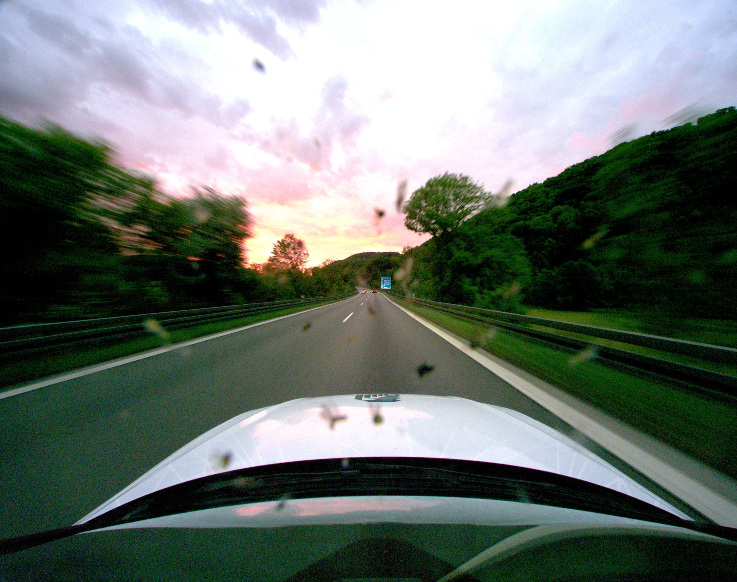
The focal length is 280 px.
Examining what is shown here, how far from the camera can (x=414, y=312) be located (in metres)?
19.5

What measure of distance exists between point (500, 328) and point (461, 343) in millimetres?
1107

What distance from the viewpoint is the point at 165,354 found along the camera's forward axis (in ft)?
22.7

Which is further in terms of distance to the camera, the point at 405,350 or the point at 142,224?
the point at 142,224

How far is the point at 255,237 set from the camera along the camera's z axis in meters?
19.7

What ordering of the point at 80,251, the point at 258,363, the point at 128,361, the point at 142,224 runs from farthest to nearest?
the point at 142,224 → the point at 80,251 → the point at 128,361 → the point at 258,363

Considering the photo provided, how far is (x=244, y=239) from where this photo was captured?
1925cm

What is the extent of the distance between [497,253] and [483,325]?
2444cm

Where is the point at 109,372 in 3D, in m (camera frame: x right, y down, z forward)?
(-5.19, 1.60, 5.42)

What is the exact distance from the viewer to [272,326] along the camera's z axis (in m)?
12.2

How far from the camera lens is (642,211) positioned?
33.0 ft

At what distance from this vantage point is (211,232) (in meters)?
16.2

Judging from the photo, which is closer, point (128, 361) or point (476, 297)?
point (128, 361)

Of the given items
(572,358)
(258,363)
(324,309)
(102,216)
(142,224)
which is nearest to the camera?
(572,358)

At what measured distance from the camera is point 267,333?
1014 cm

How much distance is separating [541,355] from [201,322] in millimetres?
10807

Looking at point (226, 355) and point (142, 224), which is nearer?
point (226, 355)

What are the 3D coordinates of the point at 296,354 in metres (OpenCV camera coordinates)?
(-1.86, 1.56, 6.63)

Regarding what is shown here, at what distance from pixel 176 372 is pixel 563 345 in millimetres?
7268

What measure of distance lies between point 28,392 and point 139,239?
13469mm

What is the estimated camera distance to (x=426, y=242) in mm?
44663

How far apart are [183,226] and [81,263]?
646cm

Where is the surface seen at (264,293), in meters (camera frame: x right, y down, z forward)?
(-9.90, 0.41, 24.93)
